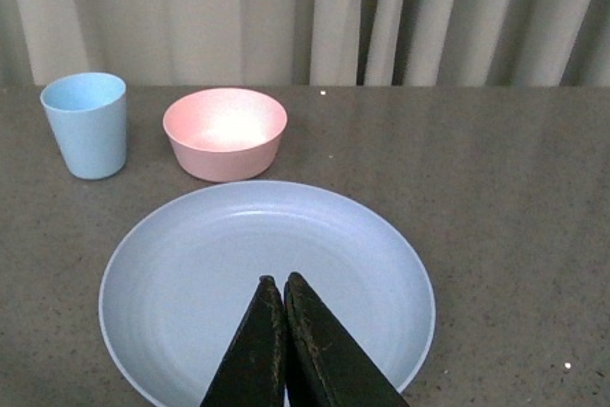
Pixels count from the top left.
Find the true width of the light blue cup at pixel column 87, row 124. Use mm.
It's about 68 mm across.
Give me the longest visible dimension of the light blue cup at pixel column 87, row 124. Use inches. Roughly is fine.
I make the light blue cup at pixel column 87, row 124 about 4 in.
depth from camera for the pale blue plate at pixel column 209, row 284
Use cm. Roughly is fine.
I'd estimate 41 cm.
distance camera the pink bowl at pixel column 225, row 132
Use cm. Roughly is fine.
59 cm from the camera.
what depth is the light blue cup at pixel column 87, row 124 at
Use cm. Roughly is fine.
Close to 48 cm.
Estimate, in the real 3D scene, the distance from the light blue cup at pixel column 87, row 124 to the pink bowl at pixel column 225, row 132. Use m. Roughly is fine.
Just about 0.16 m.
